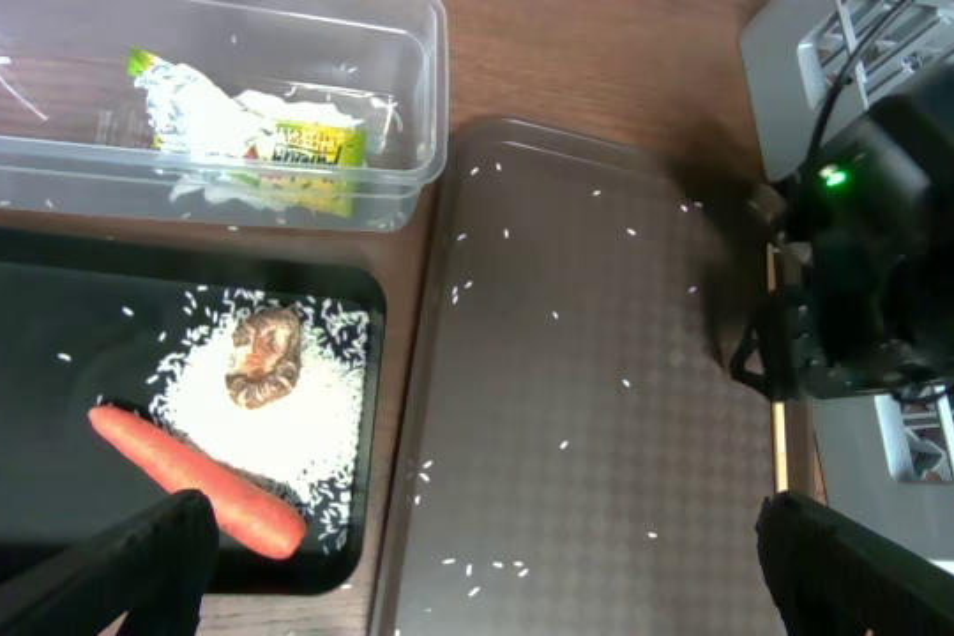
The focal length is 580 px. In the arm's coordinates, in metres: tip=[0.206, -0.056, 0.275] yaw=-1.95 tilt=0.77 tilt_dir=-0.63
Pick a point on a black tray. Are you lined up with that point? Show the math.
Black tray: at (30, 484)
Spot straight below the gripper: (380, 492)
Offset right in the picture ≈ -0.192 m
Offset up in the picture ≈ 0.002 m
Picture right, in the arm's axes = (cos(yaw), sin(yaw)) = (cos(-1.95), sin(-1.95)) = (-0.370, -0.929)
Picture up, in the arm's axes = (-sin(yaw), cos(yaw)) = (0.929, -0.370)
Move = offset right * picture right + offset up * picture up = -0.192 * (-0.370, -0.929) + 0.002 * (0.929, -0.370) = (0.073, 0.178) m
Goal = tip + move = (0.206, -0.056) + (0.073, 0.178) = (0.279, 0.122) m
Distance to move = sqrt(0.073^2 + 0.178^2) = 0.192 m
Lined up (within 0.02 m)? 0.192 >= 0.02, so no
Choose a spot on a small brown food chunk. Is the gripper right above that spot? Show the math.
Small brown food chunk: at (262, 377)
Spot straight below the gripper: (380, 492)
Offset right in the picture ≈ -0.074 m
Offset up in the picture ≈ 0.065 m
Picture right, in the arm's axes = (cos(yaw), sin(yaw)) = (cos(-1.95), sin(-1.95)) = (-0.370, -0.929)
Picture up, in the arm's axes = (-sin(yaw), cos(yaw)) = (0.929, -0.370)
Move = offset right * picture right + offset up * picture up = -0.074 * (-0.370, -0.929) + 0.065 * (0.929, -0.370) = (0.088, 0.045) m
Goal = tip + move = (0.206, -0.056) + (0.088, 0.045) = (0.294, -0.011) m
Distance to move = sqrt(0.088^2 + 0.045^2) = 0.099 m
Lined up (within 0.02 m)? 0.099 >= 0.02, so no
